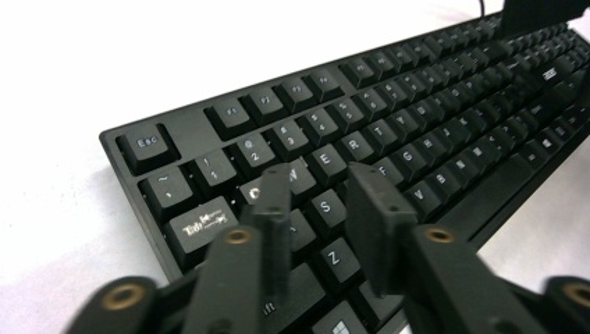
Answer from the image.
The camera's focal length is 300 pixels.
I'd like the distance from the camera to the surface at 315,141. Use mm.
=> Looks like 144 mm.
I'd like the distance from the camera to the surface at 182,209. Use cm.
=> 11.2 cm, roughly.
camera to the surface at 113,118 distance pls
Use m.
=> Roughly 0.141 m.
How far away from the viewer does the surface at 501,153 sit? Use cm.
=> It's 17.7 cm away.
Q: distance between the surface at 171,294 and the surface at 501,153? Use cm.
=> Approximately 19.0 cm.
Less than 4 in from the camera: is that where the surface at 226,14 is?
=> no
